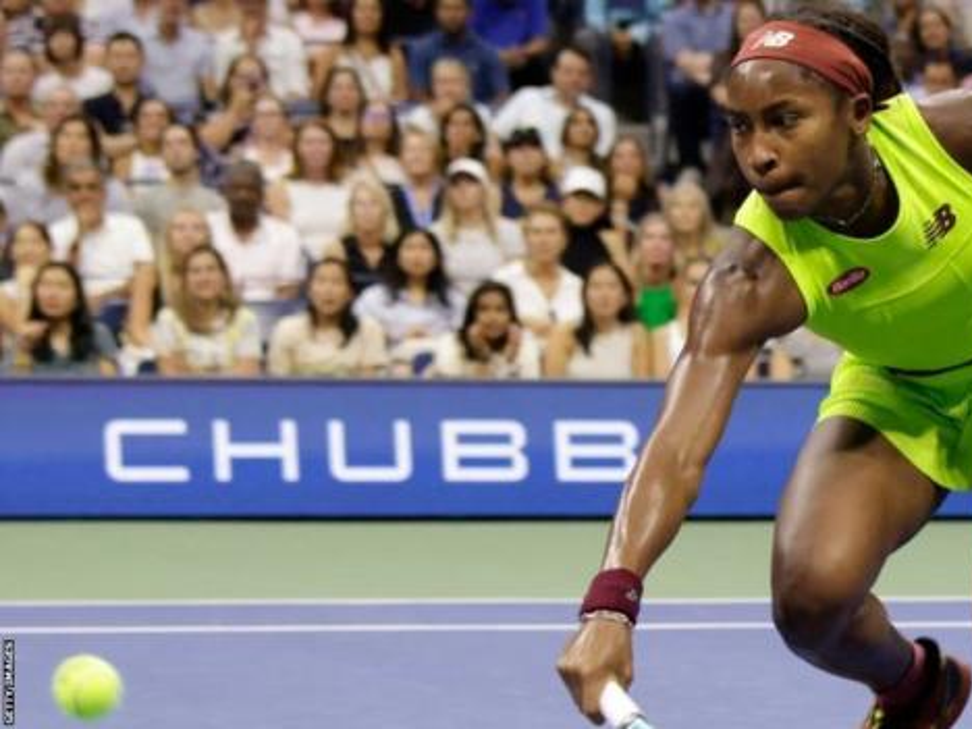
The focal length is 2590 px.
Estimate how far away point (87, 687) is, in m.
6.68
